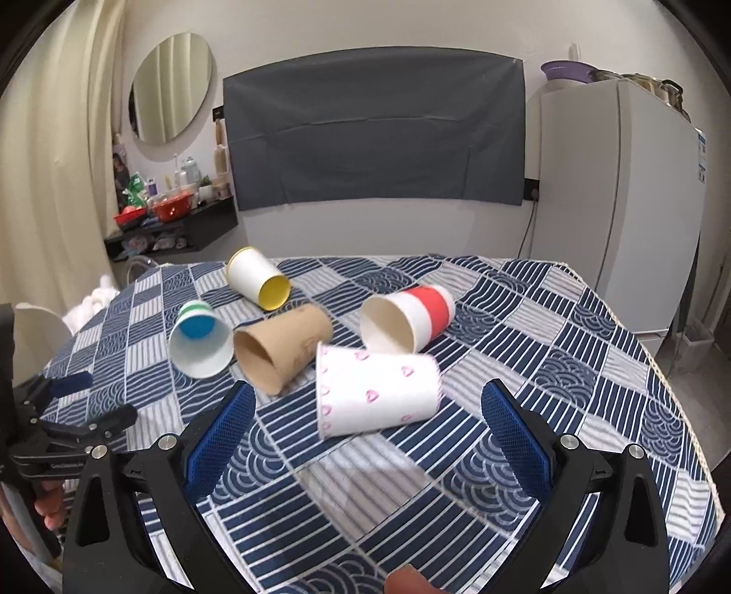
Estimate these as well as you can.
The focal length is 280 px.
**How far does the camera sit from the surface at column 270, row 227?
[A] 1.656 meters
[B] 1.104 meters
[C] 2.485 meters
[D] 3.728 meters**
[B] 1.104 meters

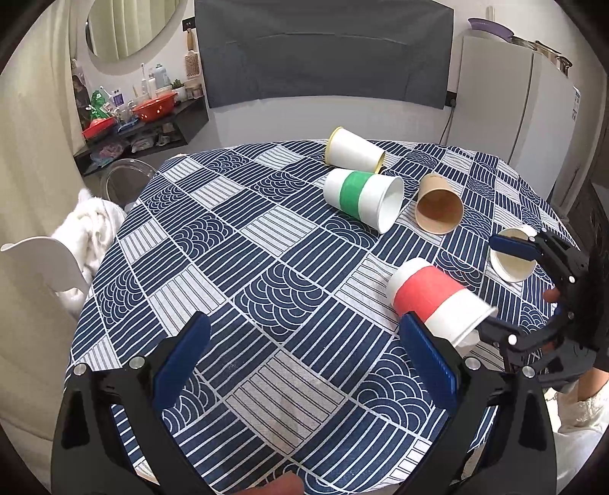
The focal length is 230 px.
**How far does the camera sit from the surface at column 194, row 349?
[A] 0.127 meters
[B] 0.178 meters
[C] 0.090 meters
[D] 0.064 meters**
[C] 0.090 meters

